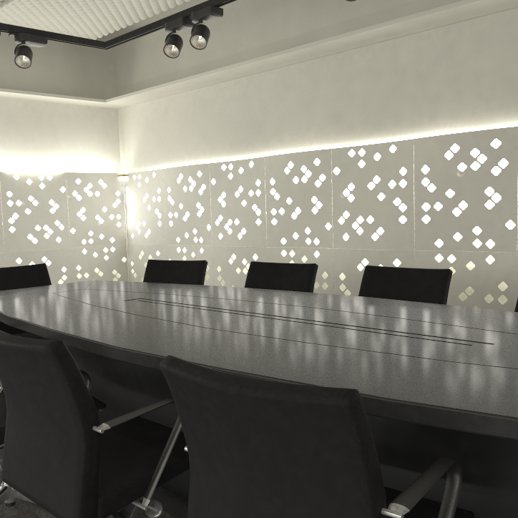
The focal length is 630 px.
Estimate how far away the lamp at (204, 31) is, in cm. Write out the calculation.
Edge pixels: (217, 5), (194, 48)
True span ≈ 25.2 cm
Span in pixels = sqrt((217 - 194)^2 + (48 - 5)^2) = 49 px
Depth = focal length * true span / span in pixels = 630 * 25.2 / 49 = 324.0 cm
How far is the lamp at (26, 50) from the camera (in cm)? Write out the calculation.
Edge pixels: (25, 33), (25, 68)
True span ≈ 20.4 cm
Span in pixels = 68 - 33 = 35 px
Depth = focal length * true span / span in pixels = 630 * 20.4 / 35 = 367.2 cm
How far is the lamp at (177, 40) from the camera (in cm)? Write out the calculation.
Edge pixels: (189, 15), (167, 57)
True span ≈ 25.5 cm
Span in pixels = sqrt((189 - 167)^2 + (57 - 15)^2) = 47 px
Depth = focal length * true span / span in pixels = 630 * 25.5 / 47 = 341.8 cm
